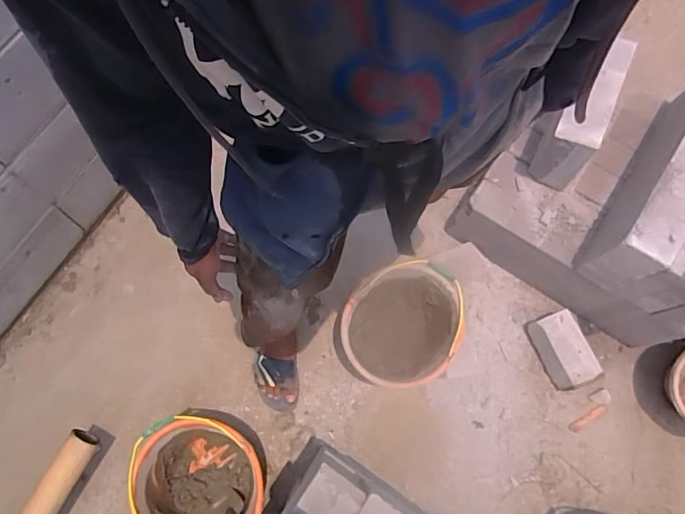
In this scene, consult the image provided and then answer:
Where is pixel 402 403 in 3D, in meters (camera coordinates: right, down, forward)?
(0.160, 0.402, 1.316)

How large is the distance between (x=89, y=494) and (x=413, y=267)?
3.363 feet

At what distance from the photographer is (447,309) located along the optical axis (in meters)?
1.305

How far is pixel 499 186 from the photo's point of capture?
132.7 cm

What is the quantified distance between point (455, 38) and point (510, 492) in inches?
50.89

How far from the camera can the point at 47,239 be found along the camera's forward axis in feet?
4.003

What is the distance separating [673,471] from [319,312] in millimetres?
1019

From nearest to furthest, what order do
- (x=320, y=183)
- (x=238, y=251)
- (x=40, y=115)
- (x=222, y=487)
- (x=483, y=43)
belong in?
(x=483, y=43), (x=320, y=183), (x=238, y=251), (x=40, y=115), (x=222, y=487)

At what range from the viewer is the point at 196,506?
115.8 cm

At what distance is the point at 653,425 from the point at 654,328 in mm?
286

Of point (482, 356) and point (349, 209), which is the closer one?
point (349, 209)

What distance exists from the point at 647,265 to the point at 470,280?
0.449 meters

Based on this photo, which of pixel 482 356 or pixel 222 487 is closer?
pixel 222 487

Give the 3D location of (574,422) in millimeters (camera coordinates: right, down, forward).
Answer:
(618, 448, 1342)

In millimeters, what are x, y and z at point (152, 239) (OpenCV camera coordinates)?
(-595, -55, 1434)

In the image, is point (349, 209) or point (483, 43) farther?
point (349, 209)

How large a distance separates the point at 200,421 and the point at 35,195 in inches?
26.68

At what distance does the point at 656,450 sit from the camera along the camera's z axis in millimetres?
1345

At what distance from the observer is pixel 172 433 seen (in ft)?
3.534

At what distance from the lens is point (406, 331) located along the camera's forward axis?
1.309 m

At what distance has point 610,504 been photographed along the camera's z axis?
128.8cm

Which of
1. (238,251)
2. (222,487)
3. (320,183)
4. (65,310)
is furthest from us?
(65,310)

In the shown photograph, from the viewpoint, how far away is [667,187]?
43.81 inches
